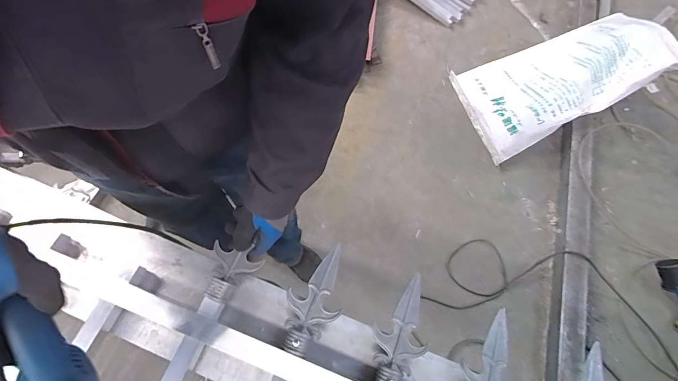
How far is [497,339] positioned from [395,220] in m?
0.74

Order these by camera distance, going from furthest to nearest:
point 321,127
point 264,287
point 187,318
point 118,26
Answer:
1. point 264,287
2. point 187,318
3. point 321,127
4. point 118,26

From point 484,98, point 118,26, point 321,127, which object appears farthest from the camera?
point 484,98

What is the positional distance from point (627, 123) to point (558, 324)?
0.77 m

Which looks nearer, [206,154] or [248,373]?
[206,154]

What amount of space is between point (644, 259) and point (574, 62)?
2.310ft

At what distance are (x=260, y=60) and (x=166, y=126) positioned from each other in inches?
4.74

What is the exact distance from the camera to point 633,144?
48.40 inches

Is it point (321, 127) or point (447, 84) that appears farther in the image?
point (447, 84)

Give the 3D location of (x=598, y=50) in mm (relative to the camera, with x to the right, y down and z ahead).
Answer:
(909, -493, 1191)

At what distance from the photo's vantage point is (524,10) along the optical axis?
58.06 inches

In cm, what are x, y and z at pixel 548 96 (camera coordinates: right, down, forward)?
(74.4, -33.3, 121.0)

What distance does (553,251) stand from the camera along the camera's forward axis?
116.0 cm

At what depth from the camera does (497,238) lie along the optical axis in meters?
1.24

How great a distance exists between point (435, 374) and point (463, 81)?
46.66 inches

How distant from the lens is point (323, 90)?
37.9 cm

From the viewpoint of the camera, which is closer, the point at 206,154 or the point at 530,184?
the point at 206,154

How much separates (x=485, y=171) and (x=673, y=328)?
0.75 metres

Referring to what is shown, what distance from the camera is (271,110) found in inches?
15.84

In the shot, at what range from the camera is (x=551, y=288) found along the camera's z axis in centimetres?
113.6

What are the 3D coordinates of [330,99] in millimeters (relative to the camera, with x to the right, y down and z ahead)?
(-9, -102, 389)

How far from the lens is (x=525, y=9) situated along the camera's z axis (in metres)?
1.47

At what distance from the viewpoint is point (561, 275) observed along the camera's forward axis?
3.660ft
